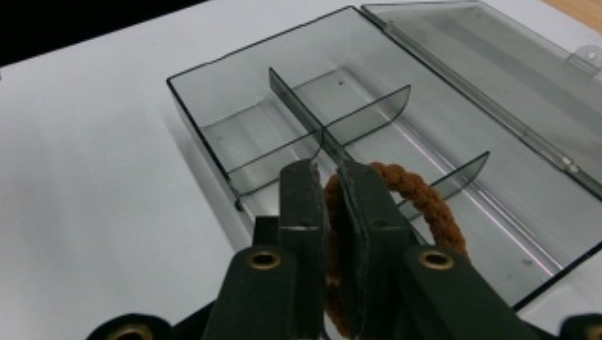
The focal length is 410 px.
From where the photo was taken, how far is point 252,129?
0.827ft

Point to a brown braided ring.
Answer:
(426,199)

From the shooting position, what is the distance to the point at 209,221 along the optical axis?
215 millimetres

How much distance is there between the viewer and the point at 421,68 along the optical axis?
0.738ft

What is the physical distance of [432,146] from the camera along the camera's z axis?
231 mm

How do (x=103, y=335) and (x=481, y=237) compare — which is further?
(x=481, y=237)

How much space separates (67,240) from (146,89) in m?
0.12

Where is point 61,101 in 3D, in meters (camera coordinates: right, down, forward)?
(-0.165, -0.048, 0.278)

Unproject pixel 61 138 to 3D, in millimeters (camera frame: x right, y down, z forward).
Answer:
(-152, -20, 257)

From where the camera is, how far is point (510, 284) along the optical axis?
7.33 inches

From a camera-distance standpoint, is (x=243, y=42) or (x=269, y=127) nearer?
(x=269, y=127)

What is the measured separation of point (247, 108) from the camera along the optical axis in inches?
10.33

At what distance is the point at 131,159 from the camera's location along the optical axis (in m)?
0.24

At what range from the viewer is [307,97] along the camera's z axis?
0.27 metres

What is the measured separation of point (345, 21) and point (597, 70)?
0.16 m

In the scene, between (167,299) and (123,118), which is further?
(123,118)

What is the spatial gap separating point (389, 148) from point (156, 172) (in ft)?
0.44

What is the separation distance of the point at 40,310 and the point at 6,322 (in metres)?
0.01
